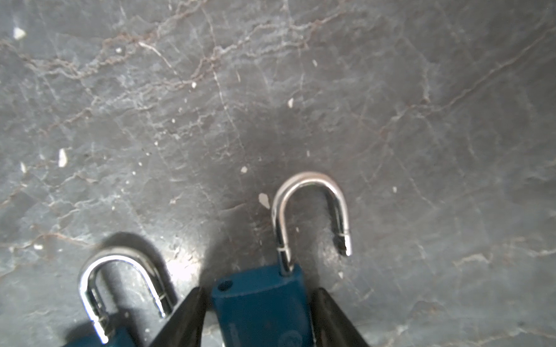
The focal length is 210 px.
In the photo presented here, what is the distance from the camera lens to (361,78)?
85mm

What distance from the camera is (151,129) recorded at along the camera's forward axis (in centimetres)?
8.1

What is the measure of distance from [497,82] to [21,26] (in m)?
0.181

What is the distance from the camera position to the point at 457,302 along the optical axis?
0.339 ft

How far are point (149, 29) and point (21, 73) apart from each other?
0.053m

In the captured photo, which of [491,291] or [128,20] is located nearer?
[128,20]

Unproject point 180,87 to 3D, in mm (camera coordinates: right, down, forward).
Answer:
(-38, -31, 79)

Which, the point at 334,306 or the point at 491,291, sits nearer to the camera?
the point at 334,306

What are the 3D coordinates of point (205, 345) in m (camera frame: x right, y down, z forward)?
(-0.035, 0.077, 0.097)

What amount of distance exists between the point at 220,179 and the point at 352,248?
0.064 m

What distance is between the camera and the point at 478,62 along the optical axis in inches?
3.44

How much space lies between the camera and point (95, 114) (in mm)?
78

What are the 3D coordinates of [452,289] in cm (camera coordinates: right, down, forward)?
(7.8, 4.9, 10.2)

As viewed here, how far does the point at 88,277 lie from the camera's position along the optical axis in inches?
3.15

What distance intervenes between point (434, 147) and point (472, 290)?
0.065 meters

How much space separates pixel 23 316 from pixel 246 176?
124 millimetres

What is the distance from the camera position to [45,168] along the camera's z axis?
0.079 meters

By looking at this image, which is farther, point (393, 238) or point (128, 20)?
point (393, 238)

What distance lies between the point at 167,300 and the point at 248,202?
0.055 meters

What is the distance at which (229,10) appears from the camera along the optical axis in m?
0.077

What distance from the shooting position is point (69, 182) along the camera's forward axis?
0.265 feet
